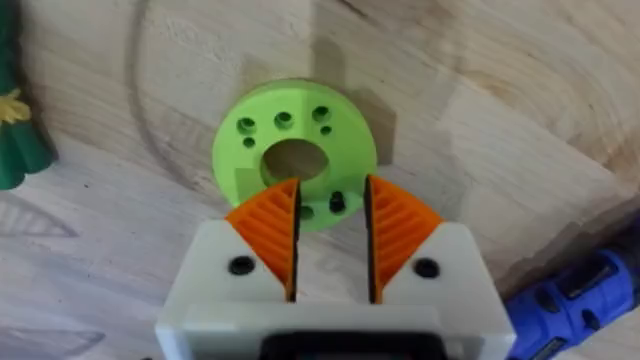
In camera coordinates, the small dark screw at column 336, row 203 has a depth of 8 inches.
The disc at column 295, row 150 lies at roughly 8 inches from the camera.
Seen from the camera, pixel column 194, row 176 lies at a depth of 9 inches.
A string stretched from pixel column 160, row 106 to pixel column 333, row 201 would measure 4 inches.
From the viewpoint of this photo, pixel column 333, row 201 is 8 inches away.
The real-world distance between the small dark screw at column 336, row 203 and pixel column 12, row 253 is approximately 9 inches.
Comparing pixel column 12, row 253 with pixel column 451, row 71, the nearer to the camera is pixel column 451, row 71.
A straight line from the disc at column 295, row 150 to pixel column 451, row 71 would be 4 inches long.
